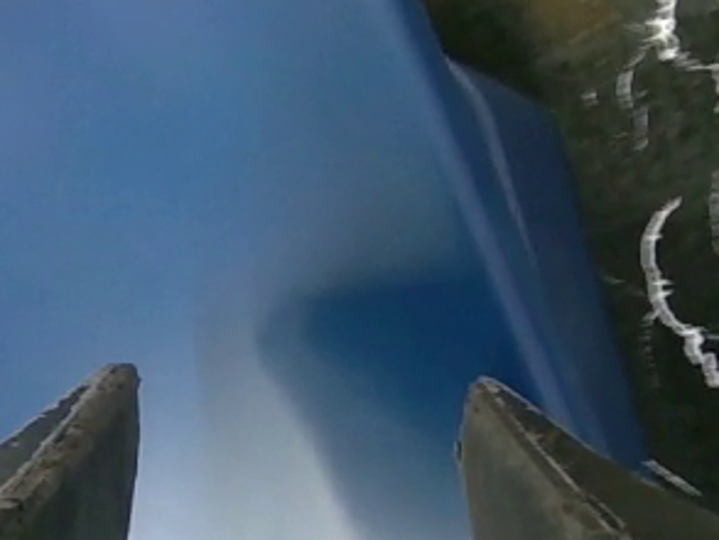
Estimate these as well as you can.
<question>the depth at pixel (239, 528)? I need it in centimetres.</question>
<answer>17.6 centimetres</answer>
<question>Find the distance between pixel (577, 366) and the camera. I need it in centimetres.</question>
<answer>18.0 centimetres</answer>
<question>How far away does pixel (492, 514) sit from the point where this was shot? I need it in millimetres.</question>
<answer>125 millimetres</answer>
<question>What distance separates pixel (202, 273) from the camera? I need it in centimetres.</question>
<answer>17.6 centimetres</answer>
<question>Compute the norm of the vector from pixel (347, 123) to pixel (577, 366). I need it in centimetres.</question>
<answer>6.2 centimetres</answer>
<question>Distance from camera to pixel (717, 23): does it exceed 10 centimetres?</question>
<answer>yes</answer>
